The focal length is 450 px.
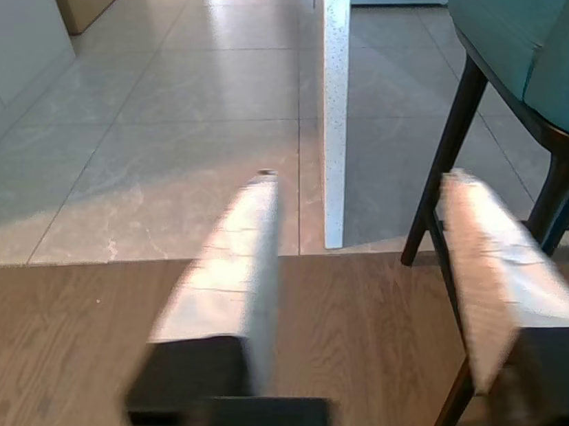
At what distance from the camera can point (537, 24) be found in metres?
0.383

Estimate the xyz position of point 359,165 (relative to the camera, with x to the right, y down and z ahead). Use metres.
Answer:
(0.214, -0.134, 1.246)

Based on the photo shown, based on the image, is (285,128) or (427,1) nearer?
(285,128)

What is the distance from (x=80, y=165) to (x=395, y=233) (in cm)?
90.5

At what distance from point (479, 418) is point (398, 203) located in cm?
55.0

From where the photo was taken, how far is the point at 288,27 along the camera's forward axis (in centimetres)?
204.6

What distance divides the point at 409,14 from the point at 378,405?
1964 mm

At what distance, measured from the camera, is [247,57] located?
185.6cm

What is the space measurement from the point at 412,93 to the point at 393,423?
1158 mm

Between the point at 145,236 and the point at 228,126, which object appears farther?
the point at 228,126

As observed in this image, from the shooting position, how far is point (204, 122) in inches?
58.55

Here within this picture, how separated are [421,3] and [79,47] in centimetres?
164.3

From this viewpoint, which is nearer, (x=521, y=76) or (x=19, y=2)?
(x=521, y=76)

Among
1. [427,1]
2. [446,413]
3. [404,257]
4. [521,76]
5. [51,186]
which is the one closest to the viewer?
[521,76]

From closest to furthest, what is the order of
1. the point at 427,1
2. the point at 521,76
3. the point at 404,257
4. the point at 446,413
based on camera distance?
the point at 521,76 → the point at 446,413 → the point at 404,257 → the point at 427,1

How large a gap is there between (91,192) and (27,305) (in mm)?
364

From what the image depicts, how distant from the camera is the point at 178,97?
163.3 cm

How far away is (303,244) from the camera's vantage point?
1.043 m

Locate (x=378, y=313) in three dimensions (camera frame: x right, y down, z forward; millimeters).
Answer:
(191, 203, 885)

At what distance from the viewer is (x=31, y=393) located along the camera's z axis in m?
0.819

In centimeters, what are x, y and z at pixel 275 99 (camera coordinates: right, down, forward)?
(-2.7, -40.0, 157.9)

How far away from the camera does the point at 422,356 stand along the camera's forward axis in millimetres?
811

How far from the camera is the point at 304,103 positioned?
1.541 metres
